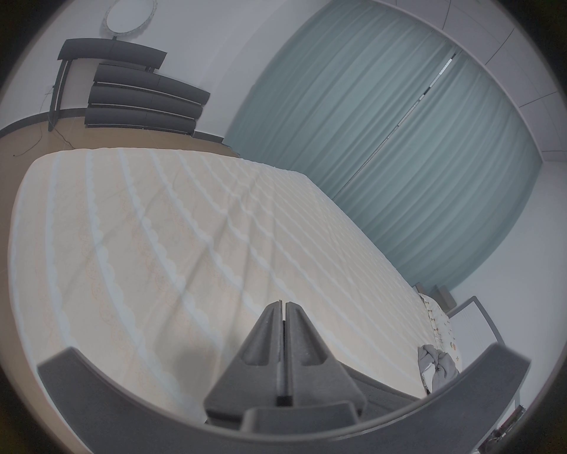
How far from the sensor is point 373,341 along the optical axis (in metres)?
0.299

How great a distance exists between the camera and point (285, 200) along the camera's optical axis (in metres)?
0.575

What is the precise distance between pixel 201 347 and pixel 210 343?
12 millimetres

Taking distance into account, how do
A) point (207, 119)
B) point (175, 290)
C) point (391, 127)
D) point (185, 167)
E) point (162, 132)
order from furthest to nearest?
point (207, 119), point (162, 132), point (391, 127), point (185, 167), point (175, 290)

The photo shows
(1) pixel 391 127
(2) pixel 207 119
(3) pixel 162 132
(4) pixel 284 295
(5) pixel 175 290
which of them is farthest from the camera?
(2) pixel 207 119

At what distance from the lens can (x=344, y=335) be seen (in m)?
0.270

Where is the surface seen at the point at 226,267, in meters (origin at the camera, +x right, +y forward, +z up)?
(-0.088, 0.231, -0.063)

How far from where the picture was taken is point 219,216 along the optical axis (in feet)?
0.987

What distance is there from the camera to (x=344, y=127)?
4.012ft

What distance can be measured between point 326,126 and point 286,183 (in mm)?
1026

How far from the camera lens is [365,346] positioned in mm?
276

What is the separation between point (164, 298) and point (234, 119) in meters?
2.208

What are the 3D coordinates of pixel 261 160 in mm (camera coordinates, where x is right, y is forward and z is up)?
(-241, 1708, 784)

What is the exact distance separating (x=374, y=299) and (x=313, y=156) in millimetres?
1368

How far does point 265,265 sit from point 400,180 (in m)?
1.471

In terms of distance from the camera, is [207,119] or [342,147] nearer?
[342,147]

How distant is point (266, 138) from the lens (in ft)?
5.264

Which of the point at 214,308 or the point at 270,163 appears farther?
the point at 270,163

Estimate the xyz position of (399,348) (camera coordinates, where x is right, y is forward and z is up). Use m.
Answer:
(0.377, 0.334, -0.389)

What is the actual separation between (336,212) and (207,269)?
3.023ft

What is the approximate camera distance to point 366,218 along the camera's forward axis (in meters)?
1.367

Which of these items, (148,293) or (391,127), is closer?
(148,293)

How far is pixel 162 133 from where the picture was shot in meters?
1.153
